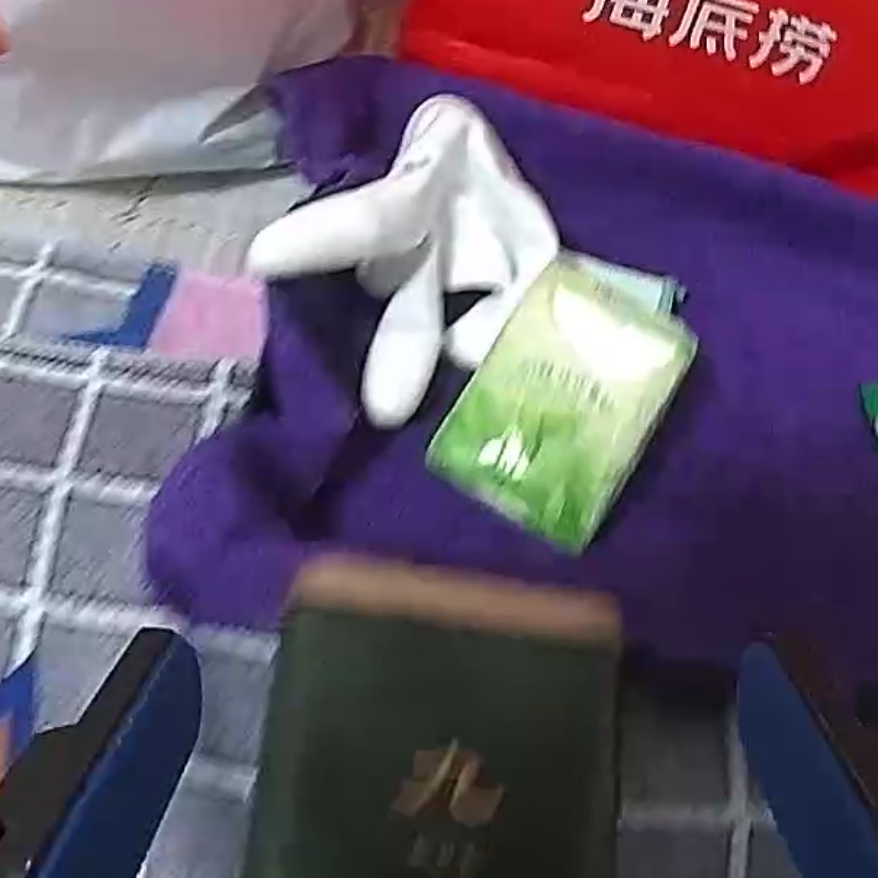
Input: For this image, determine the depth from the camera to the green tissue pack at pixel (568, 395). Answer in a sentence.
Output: From the look of it, the green tissue pack at pixel (568, 395) is 26.1 centimetres from the camera.
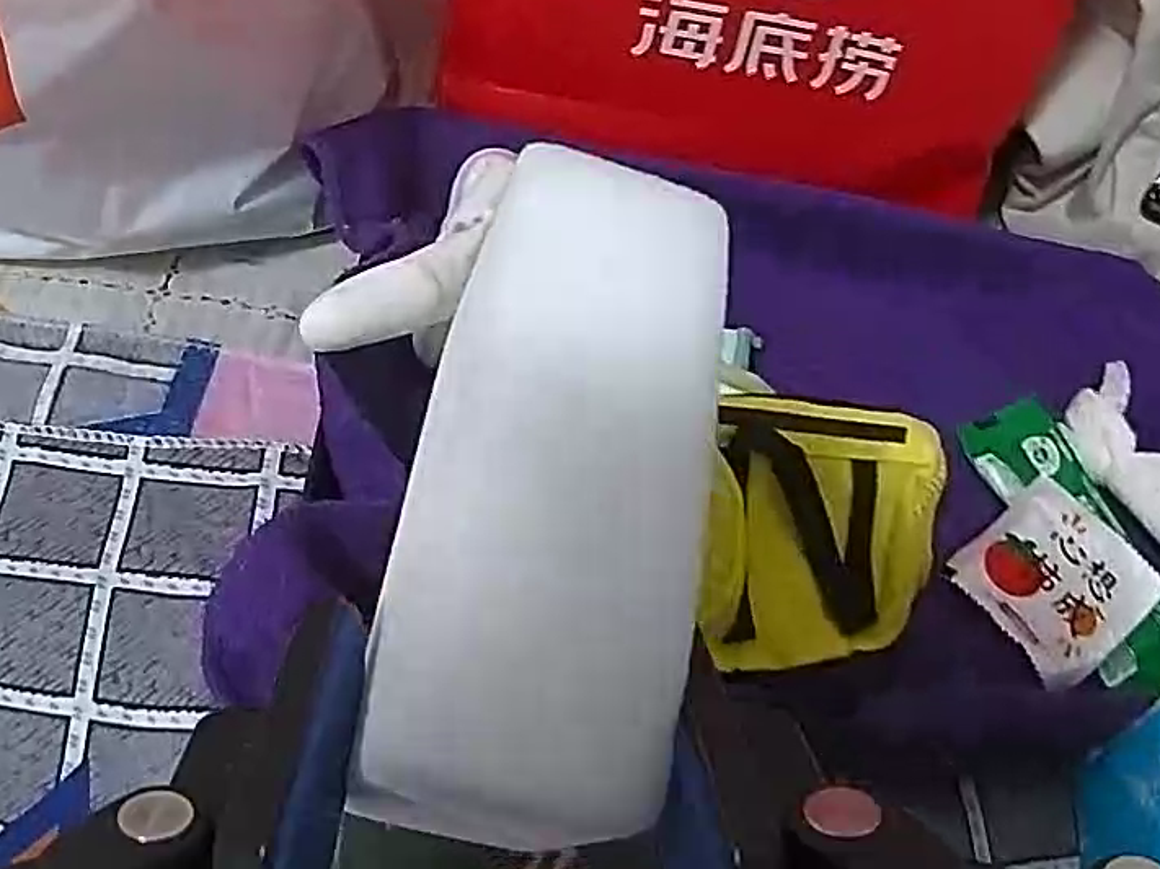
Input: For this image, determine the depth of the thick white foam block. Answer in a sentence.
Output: From the look of it, the thick white foam block is 9.7 centimetres from the camera.
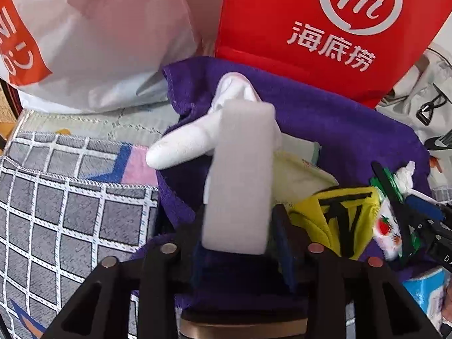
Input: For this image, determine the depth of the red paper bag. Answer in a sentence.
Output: From the look of it, the red paper bag is 12.9 centimetres from the camera.
